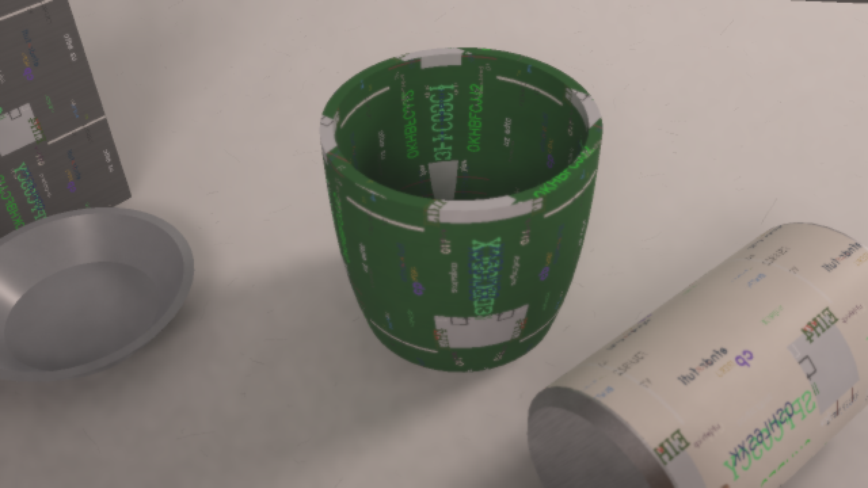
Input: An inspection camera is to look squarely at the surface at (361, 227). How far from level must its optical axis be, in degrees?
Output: 1 degree.
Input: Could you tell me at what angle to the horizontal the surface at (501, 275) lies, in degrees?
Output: 88 degrees.
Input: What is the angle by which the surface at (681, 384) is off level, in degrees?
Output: 6 degrees.
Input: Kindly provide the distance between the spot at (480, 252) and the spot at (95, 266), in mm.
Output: 189 millimetres.
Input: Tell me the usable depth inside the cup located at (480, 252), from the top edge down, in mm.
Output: 87 millimetres.
